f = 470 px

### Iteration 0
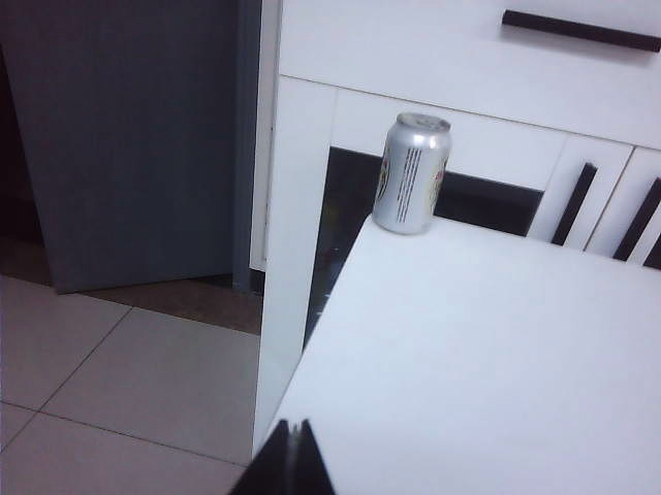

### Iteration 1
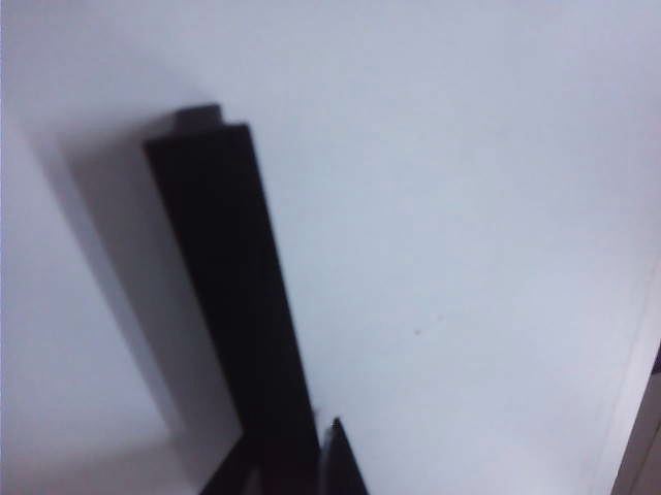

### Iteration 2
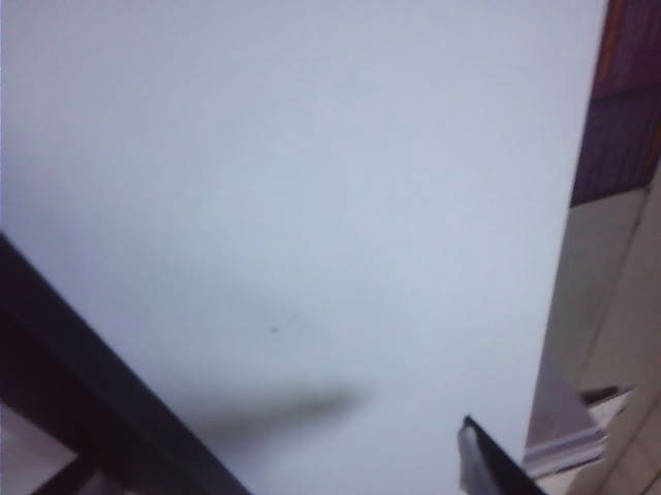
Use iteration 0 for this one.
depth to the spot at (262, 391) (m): 0.843

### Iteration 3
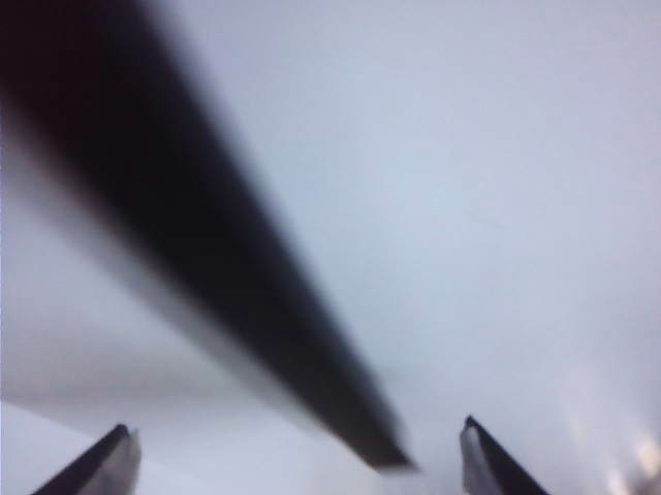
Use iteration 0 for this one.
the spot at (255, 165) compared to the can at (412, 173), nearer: can at (412, 173)
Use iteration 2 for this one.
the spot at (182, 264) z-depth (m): 0.083
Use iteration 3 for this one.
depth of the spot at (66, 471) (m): 0.080
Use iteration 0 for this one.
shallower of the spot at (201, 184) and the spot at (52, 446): spot at (52, 446)
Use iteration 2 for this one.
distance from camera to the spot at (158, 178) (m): 0.074
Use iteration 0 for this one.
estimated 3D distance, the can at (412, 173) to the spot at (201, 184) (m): 1.119
